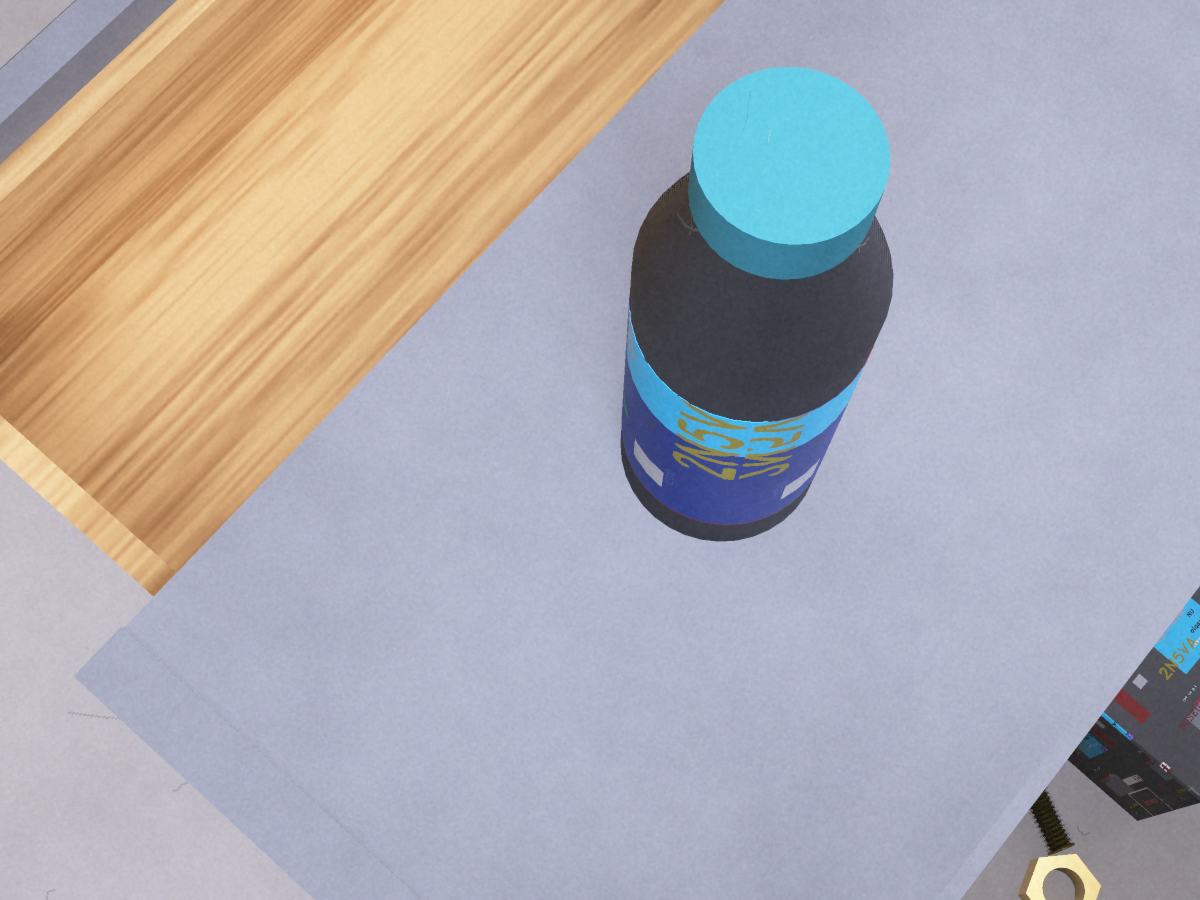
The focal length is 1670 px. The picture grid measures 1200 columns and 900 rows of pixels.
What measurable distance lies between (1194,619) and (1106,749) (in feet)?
0.196

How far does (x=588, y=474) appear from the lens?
390mm

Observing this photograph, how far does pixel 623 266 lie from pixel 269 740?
139 mm

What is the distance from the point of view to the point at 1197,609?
2.040ft

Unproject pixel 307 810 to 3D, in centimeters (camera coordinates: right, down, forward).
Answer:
(-6.4, 7.9, 36.6)

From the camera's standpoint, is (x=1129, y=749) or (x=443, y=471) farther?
(x=1129, y=749)

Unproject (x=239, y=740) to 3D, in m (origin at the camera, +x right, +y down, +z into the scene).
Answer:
(-0.080, 0.064, 0.370)

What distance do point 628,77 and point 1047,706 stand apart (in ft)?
0.824

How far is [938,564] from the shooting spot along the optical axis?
1.259 ft

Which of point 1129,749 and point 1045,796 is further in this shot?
point 1045,796

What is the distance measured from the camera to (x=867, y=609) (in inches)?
14.98

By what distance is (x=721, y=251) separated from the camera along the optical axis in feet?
0.855

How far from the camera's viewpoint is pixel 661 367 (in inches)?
11.77

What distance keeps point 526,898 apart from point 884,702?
3.55 inches

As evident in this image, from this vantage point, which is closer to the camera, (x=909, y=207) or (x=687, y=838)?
(x=687, y=838)

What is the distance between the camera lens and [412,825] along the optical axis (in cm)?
36.5

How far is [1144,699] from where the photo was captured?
0.611 m
